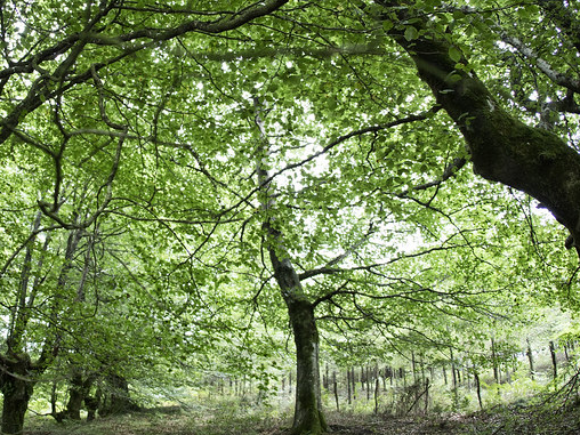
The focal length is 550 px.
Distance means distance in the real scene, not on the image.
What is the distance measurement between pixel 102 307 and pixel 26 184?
14.9 ft

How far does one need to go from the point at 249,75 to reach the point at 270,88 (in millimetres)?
1037

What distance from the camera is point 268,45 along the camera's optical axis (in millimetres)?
5699

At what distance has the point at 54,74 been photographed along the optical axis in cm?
336

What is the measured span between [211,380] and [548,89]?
1484 centimetres

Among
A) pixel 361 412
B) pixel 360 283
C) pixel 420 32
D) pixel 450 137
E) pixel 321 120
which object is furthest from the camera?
pixel 361 412

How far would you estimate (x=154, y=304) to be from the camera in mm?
6676

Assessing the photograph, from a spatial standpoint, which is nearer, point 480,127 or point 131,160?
point 480,127

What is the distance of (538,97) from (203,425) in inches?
577

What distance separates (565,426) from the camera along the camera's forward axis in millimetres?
8952

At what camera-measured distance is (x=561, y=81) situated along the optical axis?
6855 millimetres

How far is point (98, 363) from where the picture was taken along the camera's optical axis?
23.7ft

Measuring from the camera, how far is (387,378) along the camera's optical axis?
108 ft

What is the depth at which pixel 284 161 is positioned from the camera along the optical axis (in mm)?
10263

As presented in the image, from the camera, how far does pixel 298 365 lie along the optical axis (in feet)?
43.3

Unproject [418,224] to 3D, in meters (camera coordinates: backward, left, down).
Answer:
(-11.93, -2.52, 0.10)

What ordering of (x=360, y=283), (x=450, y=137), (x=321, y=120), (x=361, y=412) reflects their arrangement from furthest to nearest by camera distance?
(x=361, y=412) → (x=360, y=283) → (x=321, y=120) → (x=450, y=137)

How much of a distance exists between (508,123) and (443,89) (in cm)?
78

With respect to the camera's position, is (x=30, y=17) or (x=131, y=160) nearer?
(x=30, y=17)

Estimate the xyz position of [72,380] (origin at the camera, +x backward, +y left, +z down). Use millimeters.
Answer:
(-15847, 6490, 4861)

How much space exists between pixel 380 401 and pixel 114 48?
78.5 ft

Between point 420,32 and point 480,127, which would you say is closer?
point 420,32

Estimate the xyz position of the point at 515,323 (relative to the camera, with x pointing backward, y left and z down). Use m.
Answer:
(-14.74, -5.28, 2.50)
